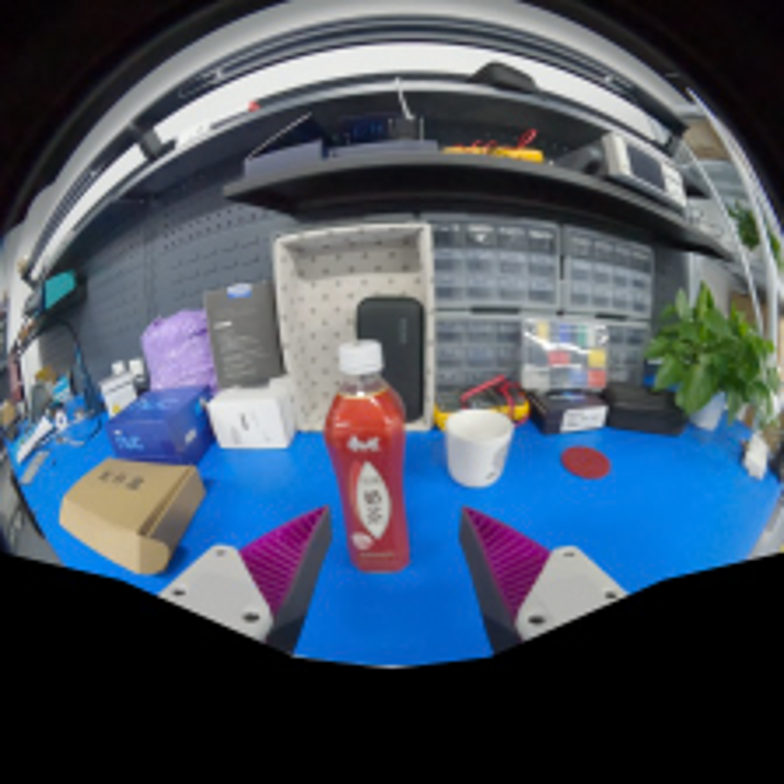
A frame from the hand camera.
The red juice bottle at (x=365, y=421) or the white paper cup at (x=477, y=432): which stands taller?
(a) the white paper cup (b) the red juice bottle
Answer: (b) the red juice bottle
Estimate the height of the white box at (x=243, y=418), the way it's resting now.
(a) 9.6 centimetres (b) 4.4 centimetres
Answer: (a) 9.6 centimetres
